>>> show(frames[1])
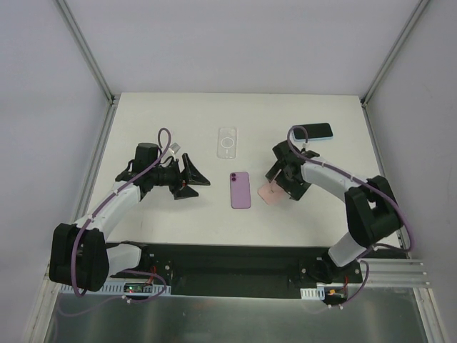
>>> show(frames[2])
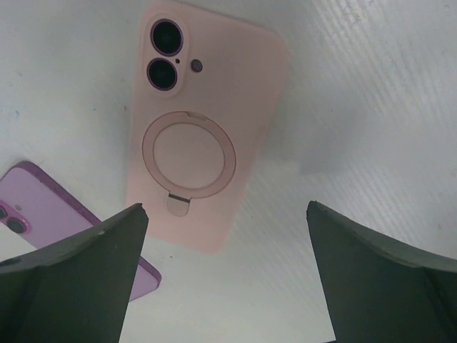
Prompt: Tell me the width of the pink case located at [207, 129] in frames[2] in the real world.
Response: Edge to edge, the pink case located at [207, 129] in frames[2] spans 7.4 cm.

